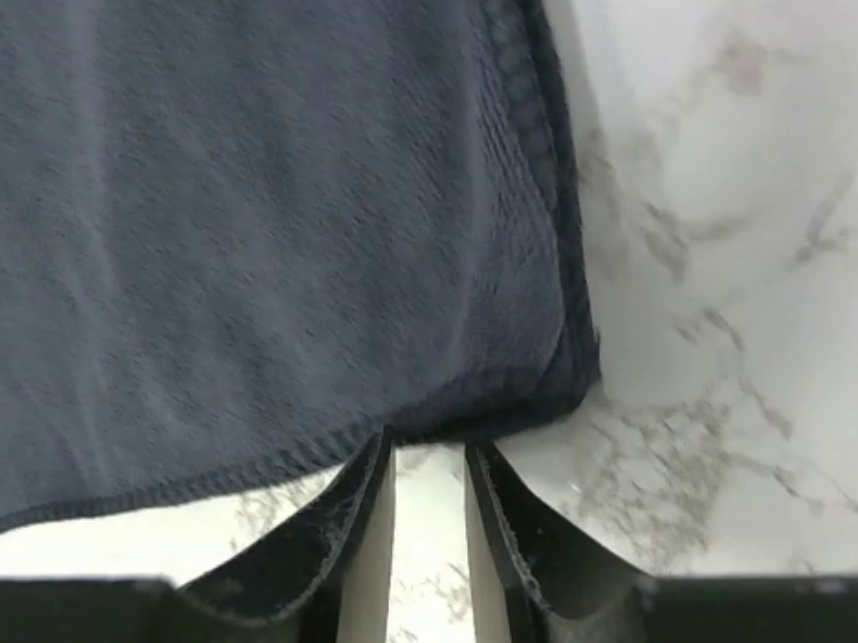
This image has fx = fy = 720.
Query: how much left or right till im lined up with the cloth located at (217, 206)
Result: From here, 45 mm to the left.
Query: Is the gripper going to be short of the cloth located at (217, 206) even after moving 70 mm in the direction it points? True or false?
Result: False
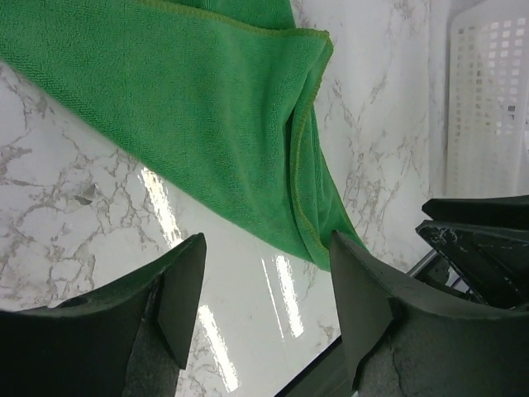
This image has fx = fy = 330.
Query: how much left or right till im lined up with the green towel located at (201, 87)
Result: From here, 45 mm to the left.
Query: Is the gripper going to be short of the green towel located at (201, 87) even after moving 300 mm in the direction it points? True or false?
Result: False
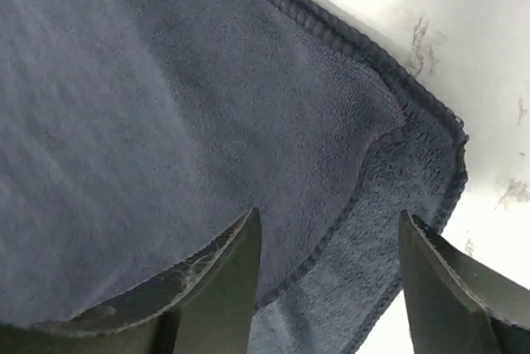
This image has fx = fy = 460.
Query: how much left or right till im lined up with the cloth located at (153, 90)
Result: From here, 85 mm to the left.
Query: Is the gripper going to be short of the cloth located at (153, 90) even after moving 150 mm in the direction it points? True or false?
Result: False
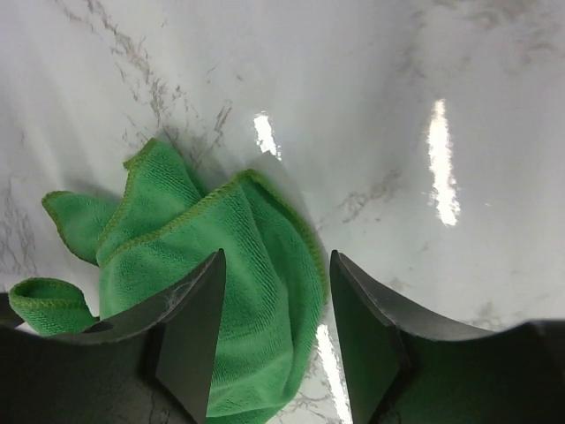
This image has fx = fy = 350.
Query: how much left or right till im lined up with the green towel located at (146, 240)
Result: From here, 71 mm to the left.
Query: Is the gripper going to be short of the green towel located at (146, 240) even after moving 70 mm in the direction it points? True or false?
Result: False
